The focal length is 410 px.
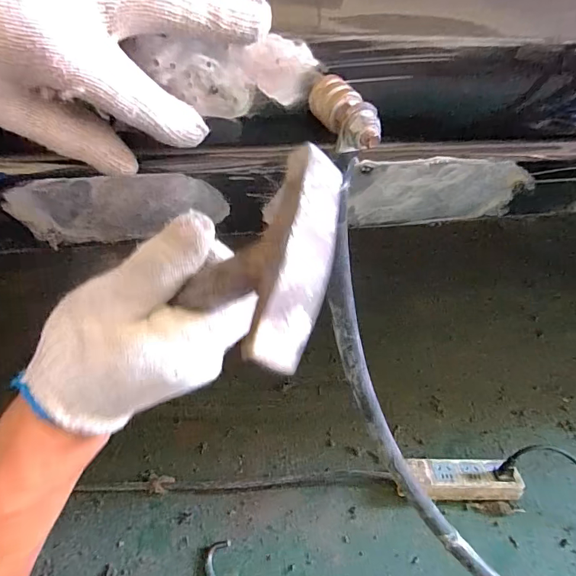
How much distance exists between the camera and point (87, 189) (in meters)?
0.28

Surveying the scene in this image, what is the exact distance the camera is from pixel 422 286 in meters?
1.04

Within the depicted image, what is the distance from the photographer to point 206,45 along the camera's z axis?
0.777 feet

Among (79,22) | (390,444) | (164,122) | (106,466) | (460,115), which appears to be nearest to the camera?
(79,22)

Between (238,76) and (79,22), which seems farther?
(238,76)

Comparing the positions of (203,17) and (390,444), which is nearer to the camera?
(203,17)

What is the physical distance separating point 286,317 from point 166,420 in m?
0.62

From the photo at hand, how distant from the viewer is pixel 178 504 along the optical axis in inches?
22.52

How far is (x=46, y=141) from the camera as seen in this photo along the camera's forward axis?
0.755 ft

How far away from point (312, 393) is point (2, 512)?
0.57 metres

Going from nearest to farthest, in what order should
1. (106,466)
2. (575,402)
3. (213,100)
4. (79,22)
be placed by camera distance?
1. (79,22)
2. (213,100)
3. (106,466)
4. (575,402)

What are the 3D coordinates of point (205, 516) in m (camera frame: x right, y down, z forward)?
(-0.115, 0.324, 0.560)

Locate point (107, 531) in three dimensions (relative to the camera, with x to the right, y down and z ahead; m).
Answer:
(-0.243, 0.332, 0.543)

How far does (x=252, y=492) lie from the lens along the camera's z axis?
1.925 ft

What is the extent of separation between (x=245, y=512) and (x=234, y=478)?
0.177 feet

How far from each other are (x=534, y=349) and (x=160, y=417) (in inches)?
29.96

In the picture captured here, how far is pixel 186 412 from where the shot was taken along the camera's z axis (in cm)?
70.9

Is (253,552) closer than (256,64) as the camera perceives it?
No

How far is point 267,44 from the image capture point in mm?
239

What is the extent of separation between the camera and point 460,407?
71.7cm

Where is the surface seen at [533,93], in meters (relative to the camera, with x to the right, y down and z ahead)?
(0.163, -0.127, 0.277)

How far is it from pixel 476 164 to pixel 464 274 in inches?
33.12

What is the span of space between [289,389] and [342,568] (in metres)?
0.31
